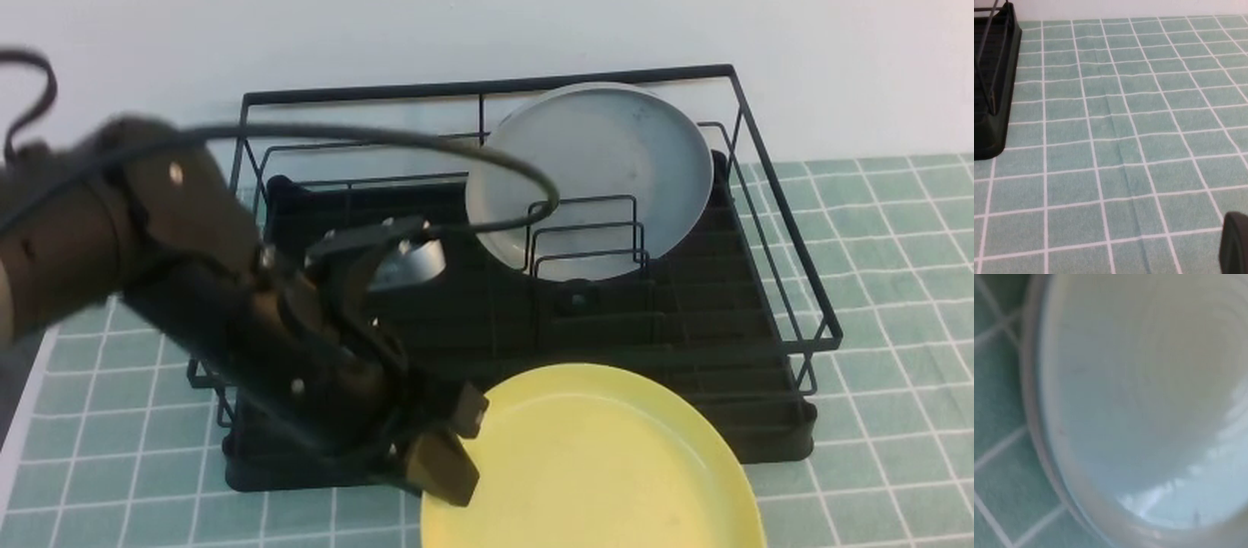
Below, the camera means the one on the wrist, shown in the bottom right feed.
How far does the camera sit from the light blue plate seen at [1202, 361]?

approx. 10.5 inches

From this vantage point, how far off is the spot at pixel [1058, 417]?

approx. 8.5 inches

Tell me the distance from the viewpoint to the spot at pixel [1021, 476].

approx. 9.3 inches

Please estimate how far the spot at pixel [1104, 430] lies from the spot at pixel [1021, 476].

approx. 1.6 inches

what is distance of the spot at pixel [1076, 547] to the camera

approx. 10.0 inches

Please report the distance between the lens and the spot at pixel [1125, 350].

approx. 9.6 inches

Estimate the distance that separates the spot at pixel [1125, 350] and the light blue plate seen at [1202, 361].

approx. 1.8 inches

